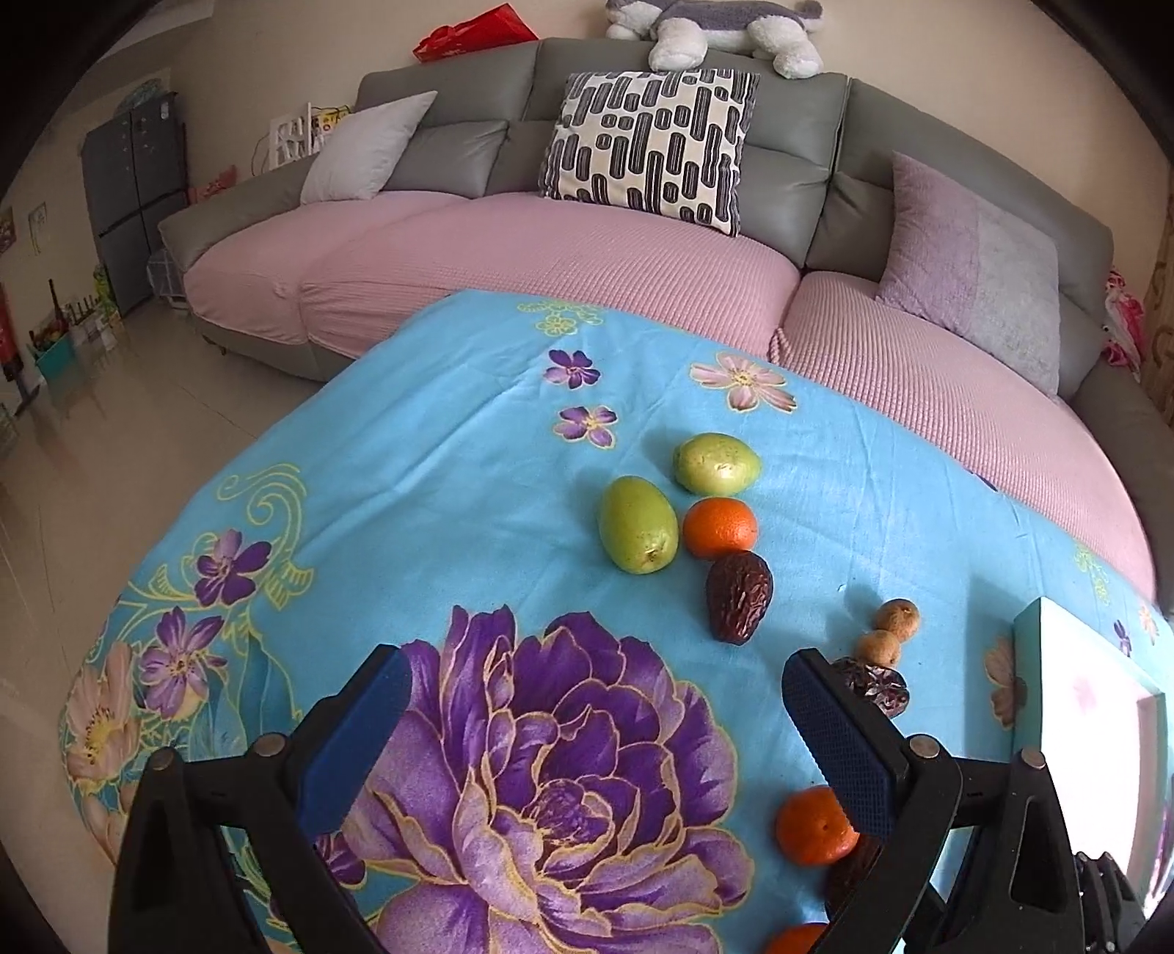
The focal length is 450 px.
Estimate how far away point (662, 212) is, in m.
0.660
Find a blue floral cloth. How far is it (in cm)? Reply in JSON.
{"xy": [585, 773], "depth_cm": 15.9}
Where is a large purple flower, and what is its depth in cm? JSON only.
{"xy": [552, 787], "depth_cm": 15.4}
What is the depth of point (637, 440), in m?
0.284
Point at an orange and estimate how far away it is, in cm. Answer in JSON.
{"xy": [719, 525], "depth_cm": 21.7}
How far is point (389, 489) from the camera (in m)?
0.237
